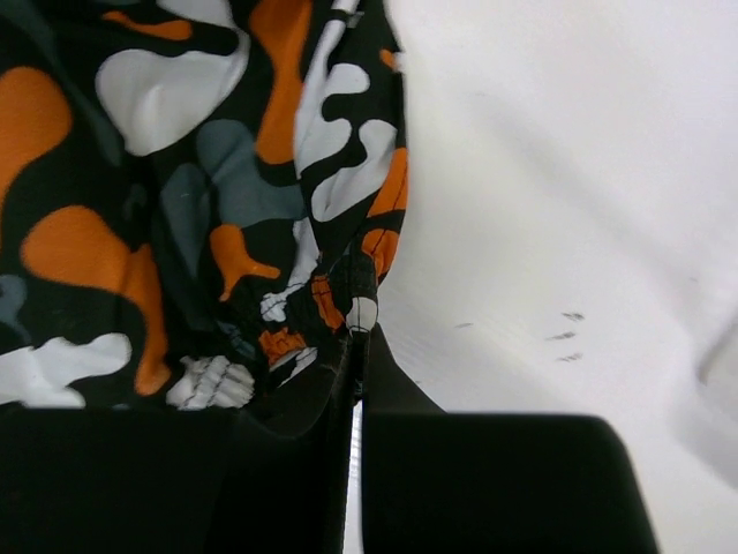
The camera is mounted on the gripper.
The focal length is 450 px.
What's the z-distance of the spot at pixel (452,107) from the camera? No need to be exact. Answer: I'd say 0.18 m.
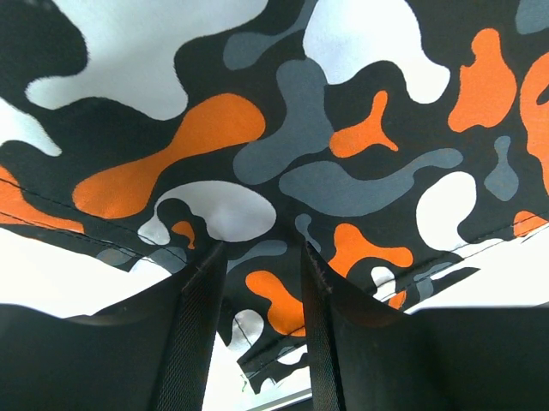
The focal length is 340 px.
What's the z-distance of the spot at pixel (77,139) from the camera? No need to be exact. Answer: I'd say 0.10 m.
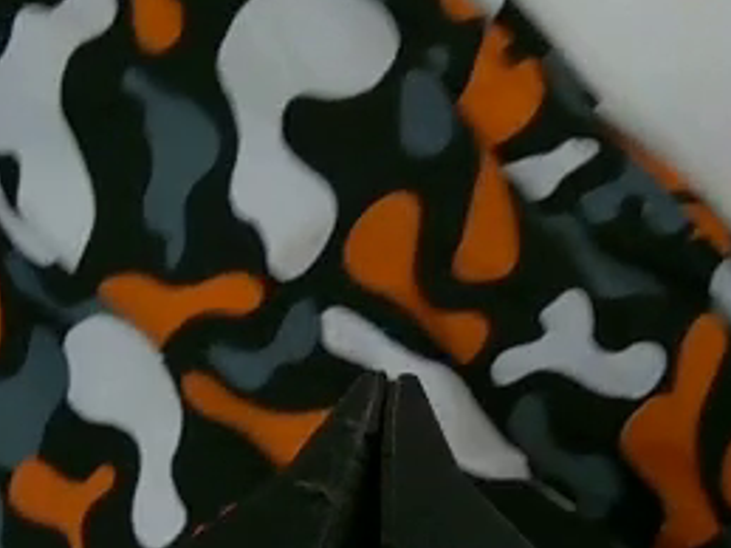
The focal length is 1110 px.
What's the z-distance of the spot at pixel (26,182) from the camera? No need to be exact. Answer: I'd say 0.22 m.
